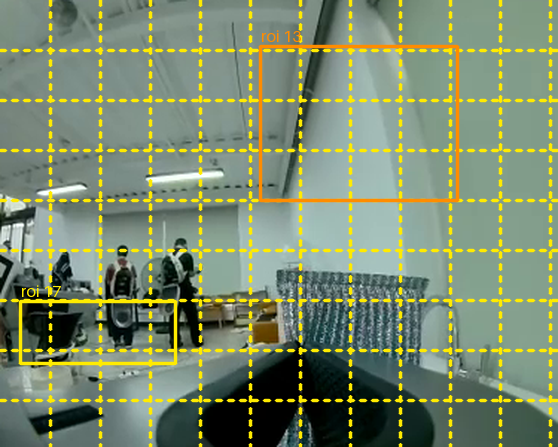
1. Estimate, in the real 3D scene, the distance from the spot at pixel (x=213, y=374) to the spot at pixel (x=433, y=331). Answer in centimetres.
85
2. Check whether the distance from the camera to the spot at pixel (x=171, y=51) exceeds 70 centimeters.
Yes
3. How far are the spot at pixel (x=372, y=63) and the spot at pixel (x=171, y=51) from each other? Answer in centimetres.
169
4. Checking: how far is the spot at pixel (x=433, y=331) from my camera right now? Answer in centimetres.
63
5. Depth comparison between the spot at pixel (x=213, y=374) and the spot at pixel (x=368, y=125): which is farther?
spot at pixel (x=368, y=125)
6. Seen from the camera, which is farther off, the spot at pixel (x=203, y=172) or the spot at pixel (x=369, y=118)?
spot at pixel (x=203, y=172)
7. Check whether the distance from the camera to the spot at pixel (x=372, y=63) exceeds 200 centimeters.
No
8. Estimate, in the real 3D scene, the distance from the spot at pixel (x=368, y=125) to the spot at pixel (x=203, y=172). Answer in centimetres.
261
